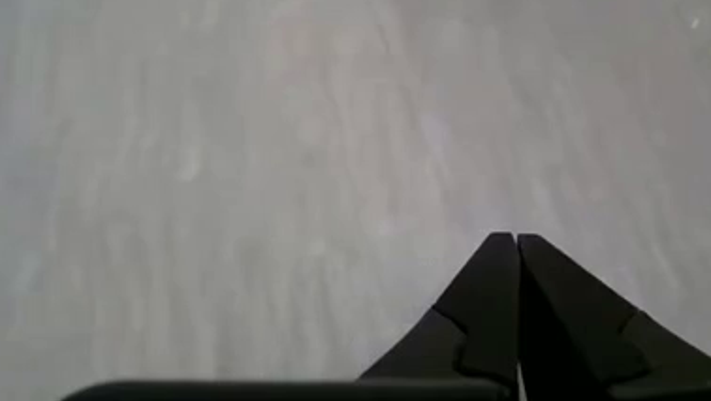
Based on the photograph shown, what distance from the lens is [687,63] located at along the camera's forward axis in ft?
0.475

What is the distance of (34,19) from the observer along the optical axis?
142mm

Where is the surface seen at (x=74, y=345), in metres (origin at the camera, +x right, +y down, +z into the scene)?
(-0.046, 0.024, 0.112)

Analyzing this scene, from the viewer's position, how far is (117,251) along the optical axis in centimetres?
11.9

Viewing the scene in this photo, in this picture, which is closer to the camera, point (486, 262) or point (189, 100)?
point (486, 262)

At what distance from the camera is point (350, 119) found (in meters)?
0.133

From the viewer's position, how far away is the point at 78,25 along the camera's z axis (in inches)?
5.58

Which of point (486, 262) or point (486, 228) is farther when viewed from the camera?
point (486, 228)

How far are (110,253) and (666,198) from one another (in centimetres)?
11.3

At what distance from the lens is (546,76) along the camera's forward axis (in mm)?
141

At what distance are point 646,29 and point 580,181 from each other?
54 millimetres

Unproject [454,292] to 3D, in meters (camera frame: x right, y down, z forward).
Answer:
(0.013, 0.012, 0.079)

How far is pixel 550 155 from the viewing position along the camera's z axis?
0.131 metres

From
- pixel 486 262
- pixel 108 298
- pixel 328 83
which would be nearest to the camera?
pixel 486 262

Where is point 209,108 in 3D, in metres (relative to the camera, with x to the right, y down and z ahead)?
(-0.030, -0.020, 0.133)

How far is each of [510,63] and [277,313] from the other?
7.9cm

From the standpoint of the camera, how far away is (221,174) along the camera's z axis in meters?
0.127

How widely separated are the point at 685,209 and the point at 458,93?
0.058 m

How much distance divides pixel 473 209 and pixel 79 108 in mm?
82

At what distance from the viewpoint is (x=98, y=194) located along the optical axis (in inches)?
4.88

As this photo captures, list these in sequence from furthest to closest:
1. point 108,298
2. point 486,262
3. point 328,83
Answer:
point 328,83 > point 108,298 > point 486,262
